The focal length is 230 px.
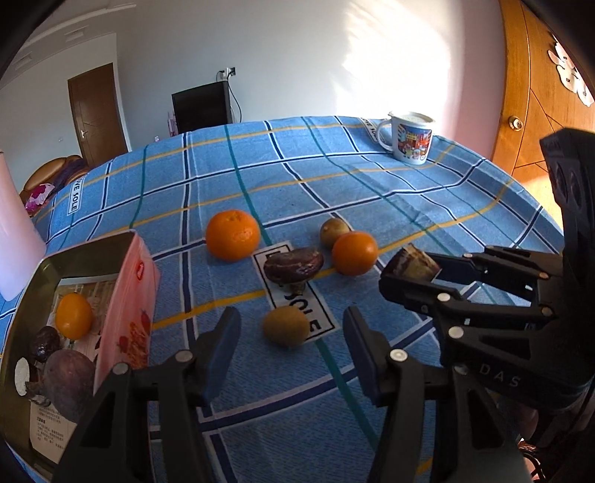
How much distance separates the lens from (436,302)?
96 mm

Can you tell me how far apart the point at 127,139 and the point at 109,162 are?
4.174 metres

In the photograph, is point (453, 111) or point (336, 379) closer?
point (336, 379)

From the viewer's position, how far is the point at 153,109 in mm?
2036

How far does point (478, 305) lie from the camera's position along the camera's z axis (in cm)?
7.8

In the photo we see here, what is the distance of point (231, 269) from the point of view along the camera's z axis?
0.590 ft

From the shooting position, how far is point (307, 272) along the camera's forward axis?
0.150 meters

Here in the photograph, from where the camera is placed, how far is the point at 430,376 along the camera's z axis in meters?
0.061

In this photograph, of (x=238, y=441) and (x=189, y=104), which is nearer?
(x=238, y=441)

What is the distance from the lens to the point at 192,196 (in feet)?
0.916

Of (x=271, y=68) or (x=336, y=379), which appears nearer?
(x=336, y=379)

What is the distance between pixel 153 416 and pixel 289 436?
81 millimetres

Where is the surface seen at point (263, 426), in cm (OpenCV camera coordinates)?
(-1.5, 9.1, 9.4)

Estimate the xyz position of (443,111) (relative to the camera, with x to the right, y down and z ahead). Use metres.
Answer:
(0.720, -0.676, 0.733)

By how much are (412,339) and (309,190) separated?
21.2cm

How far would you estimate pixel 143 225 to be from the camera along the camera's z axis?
23.3 cm

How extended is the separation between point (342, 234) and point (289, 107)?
137.3cm

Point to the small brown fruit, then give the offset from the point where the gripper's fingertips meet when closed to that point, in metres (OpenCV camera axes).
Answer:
[285,326], offset (-0.003, 0.006, -0.007)
